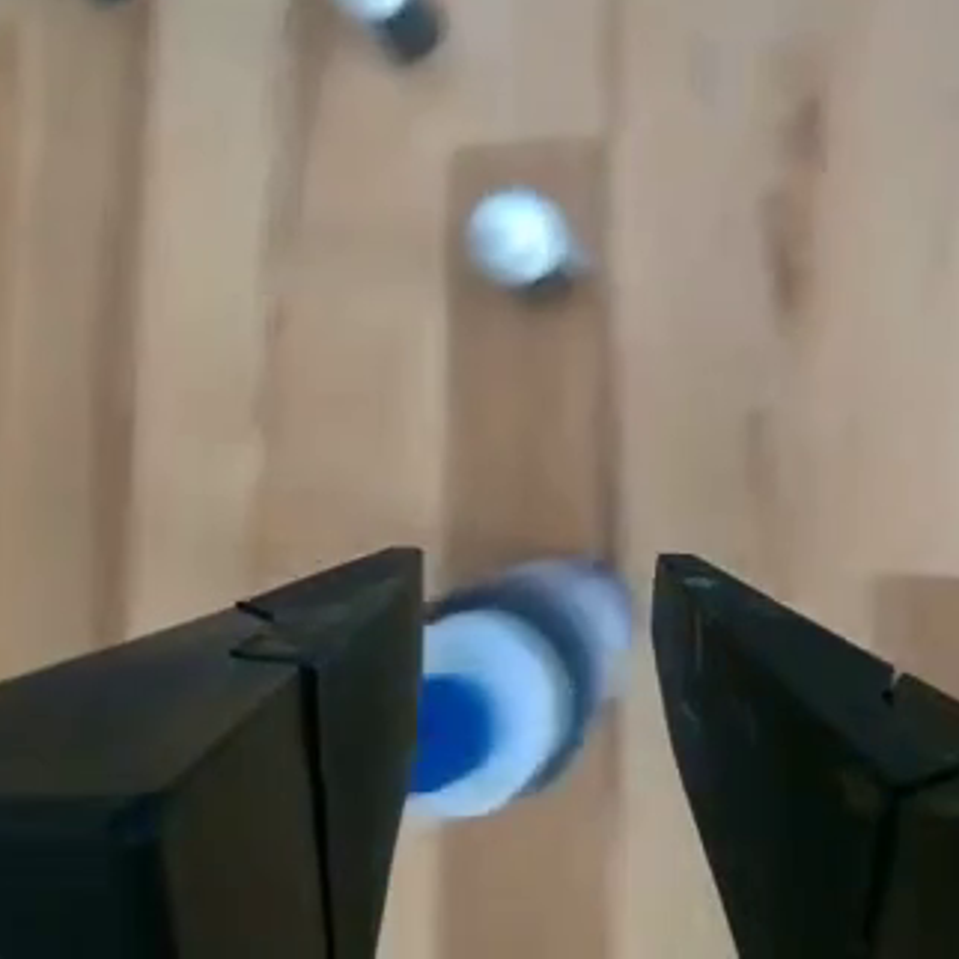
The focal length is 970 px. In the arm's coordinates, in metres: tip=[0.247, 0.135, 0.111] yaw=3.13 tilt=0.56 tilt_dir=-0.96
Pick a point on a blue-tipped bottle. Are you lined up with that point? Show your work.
Blue-tipped bottle: at (531, 632)
Where the gripper would land: (686, 553)
Gap right in the picture: about -0.012 m
Gap up in the picture: about -0.009 m
Picture right, in the arm's axes = (cos(yaw), sin(yaw)) = (cos(3.13), sin(3.13)) = (-1.000, 0.012)
Picture up, in the arm's axes = (-sin(yaw), cos(yaw)) = (-0.012, -1.000)
Move = gap right * picture right + gap up * picture up = -0.012 * (-1.000, 0.012) + (-0.009) * (-0.012, -1.000) = (0.012, 0.009) m
Target = tip + move = (0.247, 0.135) + (0.012, 0.009) = (0.259, 0.144) m
Length of the move = sqrt(0.012^2 + 0.009^2) = 0.015 m
Lined up (within 0.02 m)? 0.015 < 0.02, so yes
